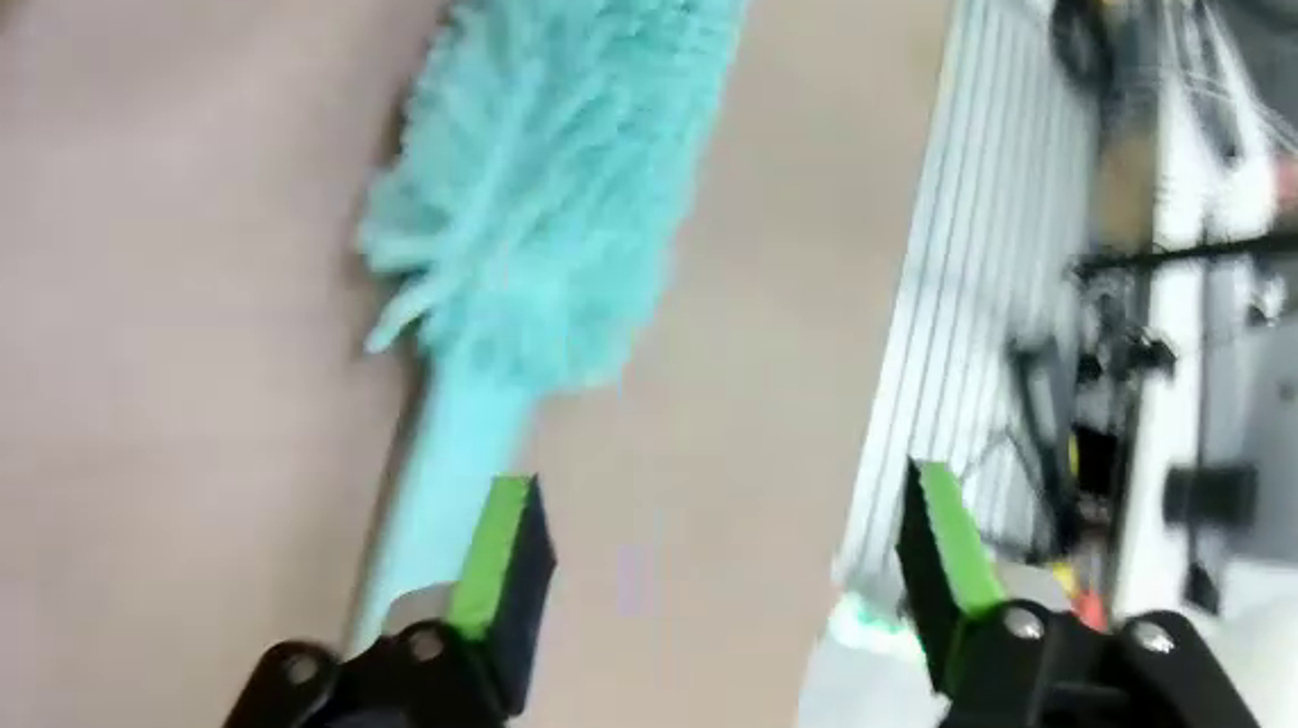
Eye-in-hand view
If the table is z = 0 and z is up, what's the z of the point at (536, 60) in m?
0.018
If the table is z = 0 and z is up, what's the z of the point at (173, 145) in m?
0.000
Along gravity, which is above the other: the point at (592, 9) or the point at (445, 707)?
point at (445, 707)
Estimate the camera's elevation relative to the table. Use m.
0.270
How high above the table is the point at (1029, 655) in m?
0.224
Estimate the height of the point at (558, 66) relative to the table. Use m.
0.019
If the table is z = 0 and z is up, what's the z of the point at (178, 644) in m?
0.000
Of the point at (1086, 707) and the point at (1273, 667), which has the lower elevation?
point at (1273, 667)
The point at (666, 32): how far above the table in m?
0.029
